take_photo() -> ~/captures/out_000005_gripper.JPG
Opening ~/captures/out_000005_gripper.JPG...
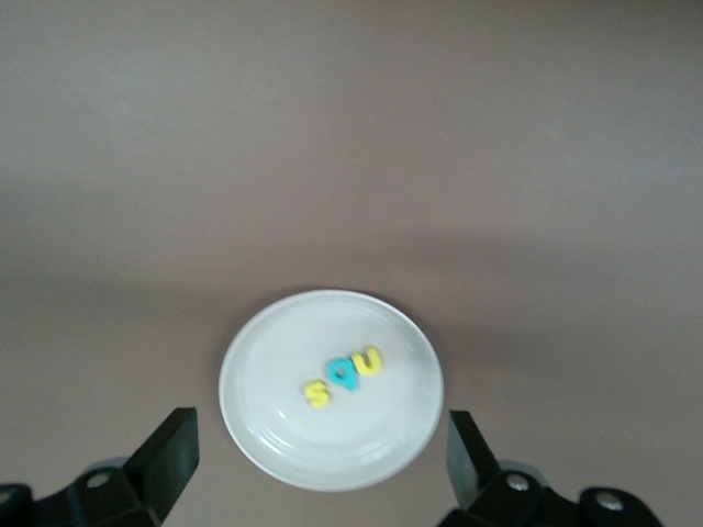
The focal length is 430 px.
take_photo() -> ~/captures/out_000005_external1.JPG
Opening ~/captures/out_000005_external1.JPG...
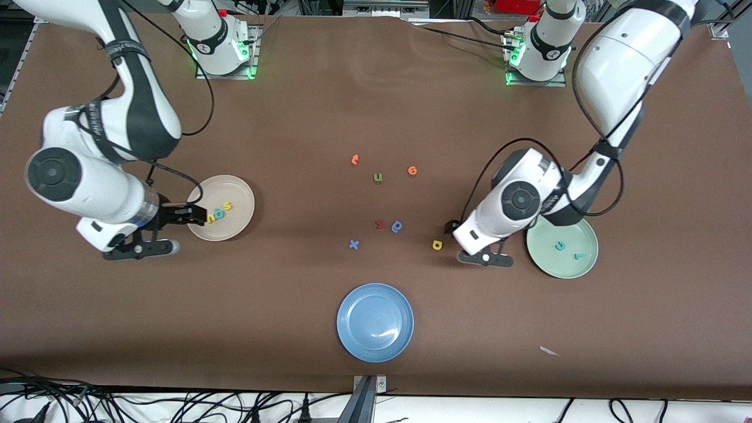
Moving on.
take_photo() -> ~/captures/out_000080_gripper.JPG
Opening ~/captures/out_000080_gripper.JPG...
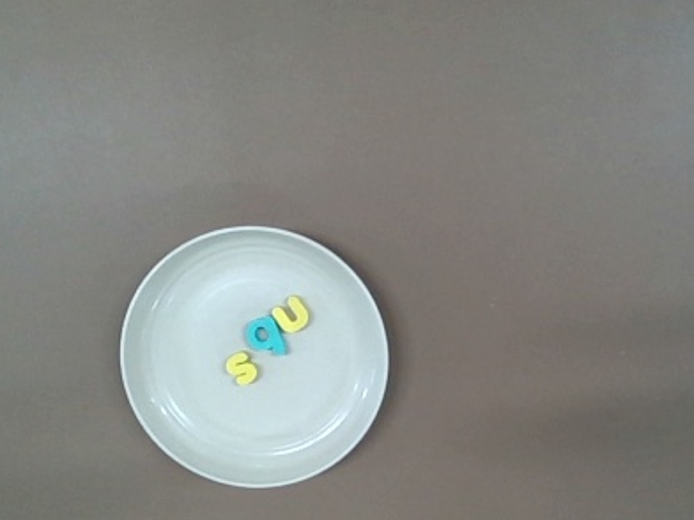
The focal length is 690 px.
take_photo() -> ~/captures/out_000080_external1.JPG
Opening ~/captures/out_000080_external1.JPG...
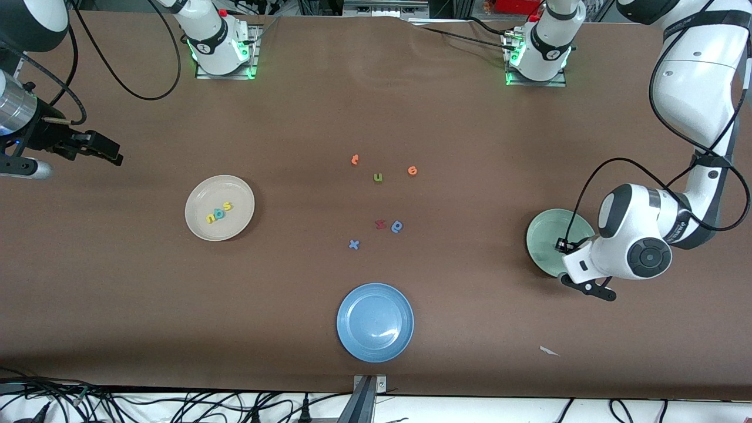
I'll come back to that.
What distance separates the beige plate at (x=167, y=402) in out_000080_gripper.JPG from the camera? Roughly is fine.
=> 528 mm, roughly.
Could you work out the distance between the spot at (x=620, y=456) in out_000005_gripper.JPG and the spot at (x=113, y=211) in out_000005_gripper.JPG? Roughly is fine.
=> Around 539 mm, point to point.
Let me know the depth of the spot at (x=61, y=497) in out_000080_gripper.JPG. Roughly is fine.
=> 551 mm or so.
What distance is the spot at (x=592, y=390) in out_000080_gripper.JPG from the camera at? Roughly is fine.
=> Close to 519 mm.
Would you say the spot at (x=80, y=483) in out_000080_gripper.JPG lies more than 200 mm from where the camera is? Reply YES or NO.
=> YES.
